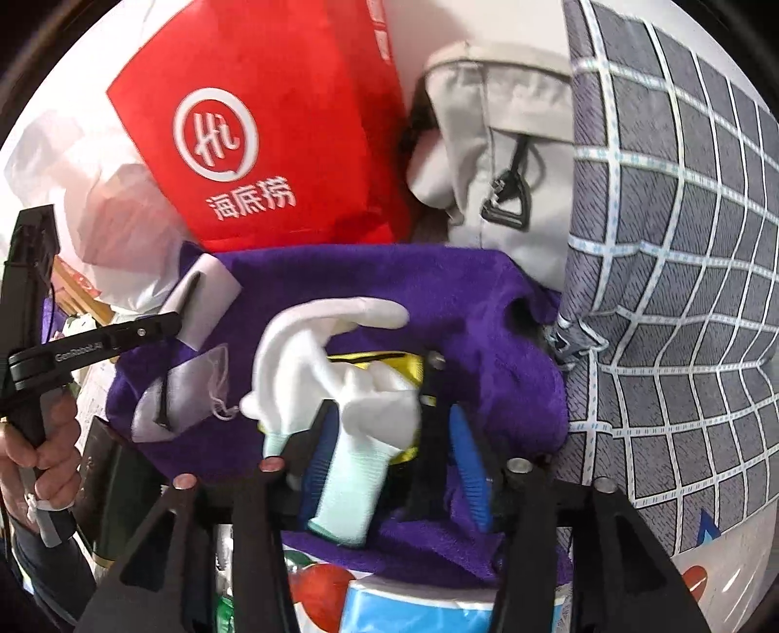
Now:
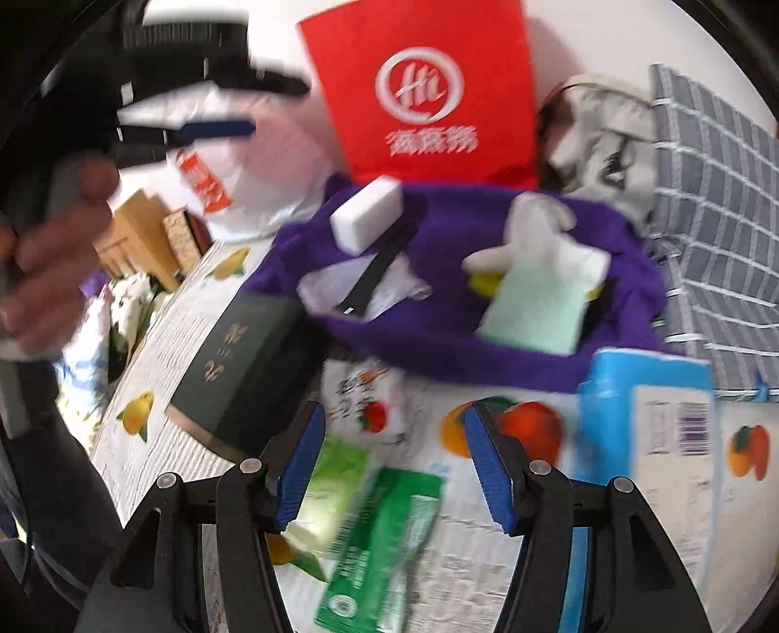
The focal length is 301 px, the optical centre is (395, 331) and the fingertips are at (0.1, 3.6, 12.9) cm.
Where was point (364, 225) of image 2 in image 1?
[192, 317]
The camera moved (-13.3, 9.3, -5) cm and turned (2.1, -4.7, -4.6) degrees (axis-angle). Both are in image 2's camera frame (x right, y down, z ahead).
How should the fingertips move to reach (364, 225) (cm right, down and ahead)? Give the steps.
In image 1: (192, 317)
Lens distortion: too large to triangulate
Depth: about 28.8 cm
Right of the camera: about -3.1 cm
Down from the camera: about -10.6 cm
Offset = (right, down, depth) - fingertips = (-3.1, -10.6, 28.8) - (0.1, 3.6, 12.9) = (-3.2, -14.2, 15.9) cm
Between the fingers? no
